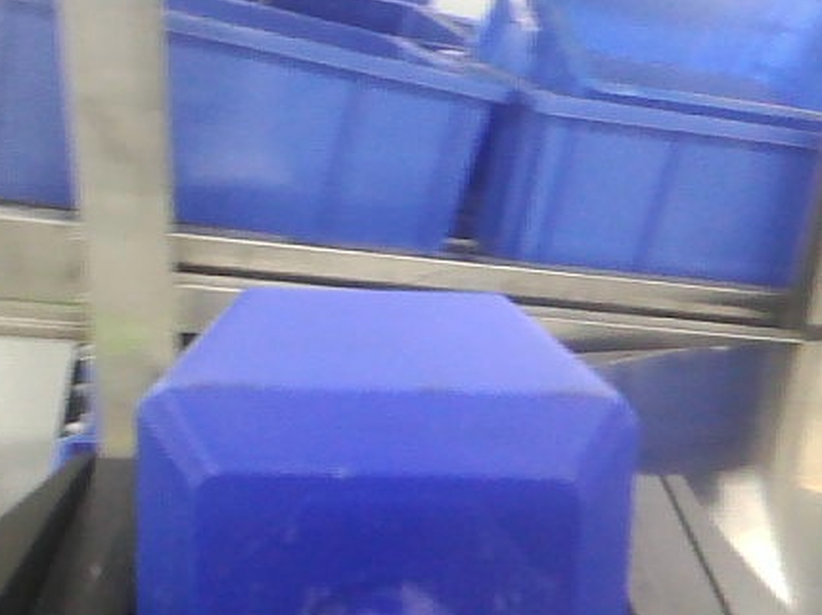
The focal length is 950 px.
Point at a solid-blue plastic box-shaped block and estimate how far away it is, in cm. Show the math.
Location: (386, 474)
Edge pixels: (139, 556), (626, 561)
Apparent size = √((626 - 139)² + (561 - 556)²) = 487 px
Real size ≈ 4.2 cm
Depth = focal length × real size / apparent size = 950 × 4.2 / 487 = 8.2 cm
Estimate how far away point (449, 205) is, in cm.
85.5
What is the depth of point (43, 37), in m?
0.675
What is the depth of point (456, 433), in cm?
7.9
